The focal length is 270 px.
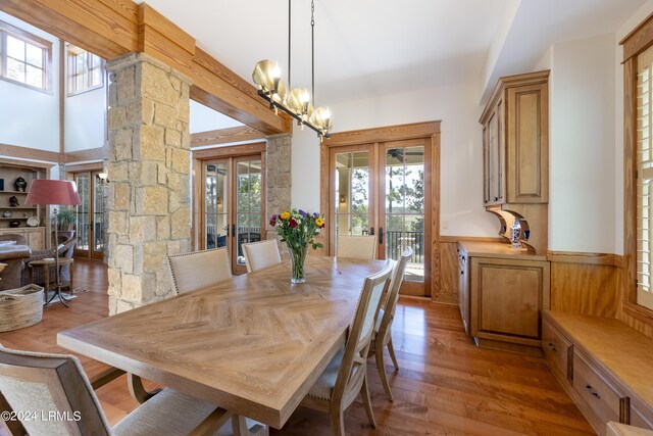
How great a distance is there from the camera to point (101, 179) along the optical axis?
6789 mm

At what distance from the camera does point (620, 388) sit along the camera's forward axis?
1356 mm

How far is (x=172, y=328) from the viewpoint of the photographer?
45.4 inches

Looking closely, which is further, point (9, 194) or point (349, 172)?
point (9, 194)

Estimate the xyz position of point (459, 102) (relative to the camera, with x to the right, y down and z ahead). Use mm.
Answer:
(1777, -1539, 3635)

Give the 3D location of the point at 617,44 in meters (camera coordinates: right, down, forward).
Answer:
(2.24, -1.33, 2.09)

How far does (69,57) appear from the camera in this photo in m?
7.19

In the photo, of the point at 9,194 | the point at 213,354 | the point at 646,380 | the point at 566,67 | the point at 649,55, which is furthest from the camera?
the point at 9,194

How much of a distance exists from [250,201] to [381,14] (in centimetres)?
353

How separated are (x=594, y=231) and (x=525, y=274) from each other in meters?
0.60

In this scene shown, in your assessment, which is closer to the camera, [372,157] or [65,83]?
[372,157]

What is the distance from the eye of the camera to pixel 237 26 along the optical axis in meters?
2.53

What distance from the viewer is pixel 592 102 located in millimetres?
2186

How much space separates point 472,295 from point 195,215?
4.90m

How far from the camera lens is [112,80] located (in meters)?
2.38

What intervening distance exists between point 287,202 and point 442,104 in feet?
8.79

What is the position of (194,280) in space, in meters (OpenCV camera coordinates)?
(-0.88, 0.42, 1.82)

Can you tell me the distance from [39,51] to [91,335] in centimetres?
946

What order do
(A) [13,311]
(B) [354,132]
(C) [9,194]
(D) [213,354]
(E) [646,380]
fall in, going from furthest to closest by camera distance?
(C) [9,194] > (B) [354,132] > (A) [13,311] > (E) [646,380] > (D) [213,354]

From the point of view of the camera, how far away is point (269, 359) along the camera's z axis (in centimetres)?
92

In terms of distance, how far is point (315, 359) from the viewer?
930mm

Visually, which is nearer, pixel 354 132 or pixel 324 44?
pixel 324 44

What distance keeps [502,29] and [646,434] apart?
9.03 ft
